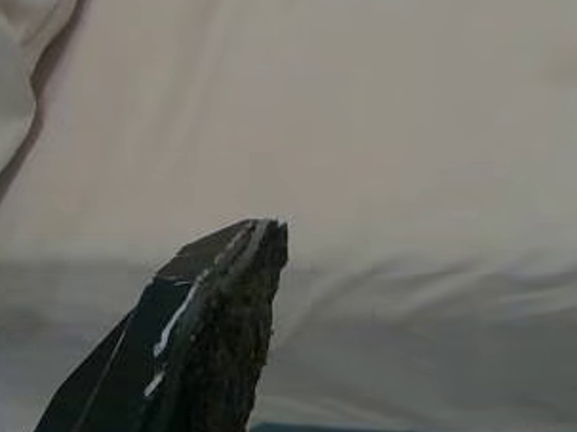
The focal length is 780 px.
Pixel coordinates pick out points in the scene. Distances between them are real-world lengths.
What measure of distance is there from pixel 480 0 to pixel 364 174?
0.468 ft

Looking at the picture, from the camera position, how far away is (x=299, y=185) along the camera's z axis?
1.436ft

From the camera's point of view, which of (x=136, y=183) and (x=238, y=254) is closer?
(x=238, y=254)

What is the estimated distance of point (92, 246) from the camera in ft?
1.450

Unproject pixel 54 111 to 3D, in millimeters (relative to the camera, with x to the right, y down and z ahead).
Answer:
(-136, -62, 467)

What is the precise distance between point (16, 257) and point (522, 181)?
28.1cm

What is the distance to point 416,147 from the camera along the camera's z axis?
17.23 inches

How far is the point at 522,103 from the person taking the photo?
0.438m

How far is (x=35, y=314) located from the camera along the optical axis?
0.483 meters

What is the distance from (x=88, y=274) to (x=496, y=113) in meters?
0.249

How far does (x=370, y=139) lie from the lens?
17.46 inches

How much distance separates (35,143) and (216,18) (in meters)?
0.134

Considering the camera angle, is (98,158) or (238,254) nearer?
(238,254)

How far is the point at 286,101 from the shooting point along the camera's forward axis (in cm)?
46.1

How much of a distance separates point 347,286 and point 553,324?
0.387 ft

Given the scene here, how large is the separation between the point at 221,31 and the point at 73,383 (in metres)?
0.430

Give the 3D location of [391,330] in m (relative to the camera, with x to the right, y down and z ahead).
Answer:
(0.060, 0.066, 0.455)

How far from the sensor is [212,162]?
450 mm

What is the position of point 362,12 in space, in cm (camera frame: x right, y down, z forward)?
(4.7, -13.0, 48.2)

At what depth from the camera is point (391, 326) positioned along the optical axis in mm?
453
